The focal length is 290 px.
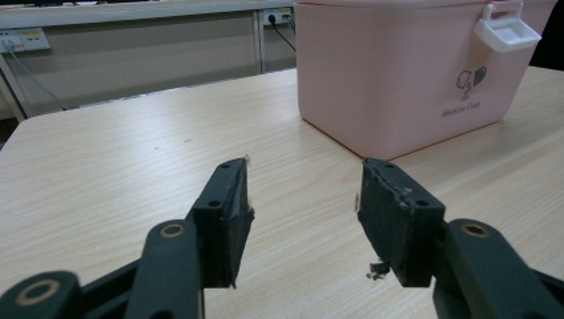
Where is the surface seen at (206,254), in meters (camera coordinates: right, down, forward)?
(-0.019, 0.024, 0.072)

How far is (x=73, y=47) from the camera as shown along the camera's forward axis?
126.8 centimetres

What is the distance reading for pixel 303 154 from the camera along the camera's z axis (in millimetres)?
303

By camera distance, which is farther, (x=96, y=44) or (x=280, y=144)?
(x=96, y=44)

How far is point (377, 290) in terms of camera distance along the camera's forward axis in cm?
16.0

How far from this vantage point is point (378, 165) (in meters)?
0.094

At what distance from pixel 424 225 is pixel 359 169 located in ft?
0.685

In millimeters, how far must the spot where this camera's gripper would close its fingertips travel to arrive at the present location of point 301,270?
85

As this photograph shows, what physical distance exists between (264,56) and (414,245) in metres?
1.777

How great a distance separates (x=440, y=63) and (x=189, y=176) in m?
0.252

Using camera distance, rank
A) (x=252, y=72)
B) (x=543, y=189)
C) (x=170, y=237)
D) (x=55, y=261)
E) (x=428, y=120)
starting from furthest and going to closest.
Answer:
(x=252, y=72)
(x=428, y=120)
(x=543, y=189)
(x=55, y=261)
(x=170, y=237)

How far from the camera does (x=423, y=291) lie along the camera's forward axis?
159mm

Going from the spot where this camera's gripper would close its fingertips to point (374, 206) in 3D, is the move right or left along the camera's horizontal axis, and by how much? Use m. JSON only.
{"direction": "right", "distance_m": 0.019}

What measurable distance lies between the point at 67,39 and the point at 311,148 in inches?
56.53

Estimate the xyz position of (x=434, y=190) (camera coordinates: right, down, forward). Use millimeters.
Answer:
(128, 26, 241)

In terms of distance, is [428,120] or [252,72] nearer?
[428,120]

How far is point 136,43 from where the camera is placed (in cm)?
137.5

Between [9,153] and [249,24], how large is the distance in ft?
4.868

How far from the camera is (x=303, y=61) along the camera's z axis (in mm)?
347

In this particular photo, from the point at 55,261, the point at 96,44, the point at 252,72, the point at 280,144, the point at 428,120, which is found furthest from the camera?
the point at 252,72

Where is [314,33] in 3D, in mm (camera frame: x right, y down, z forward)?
(35, -136, 310)

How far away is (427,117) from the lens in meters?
0.287

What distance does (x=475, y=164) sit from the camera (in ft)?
0.911

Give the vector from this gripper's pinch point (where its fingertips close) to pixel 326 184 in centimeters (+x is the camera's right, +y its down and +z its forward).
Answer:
(2.9, 1.4, 13.9)

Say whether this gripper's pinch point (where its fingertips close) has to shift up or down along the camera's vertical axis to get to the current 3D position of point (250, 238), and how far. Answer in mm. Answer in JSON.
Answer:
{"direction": "down", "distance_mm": 46}

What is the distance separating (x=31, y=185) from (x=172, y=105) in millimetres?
230
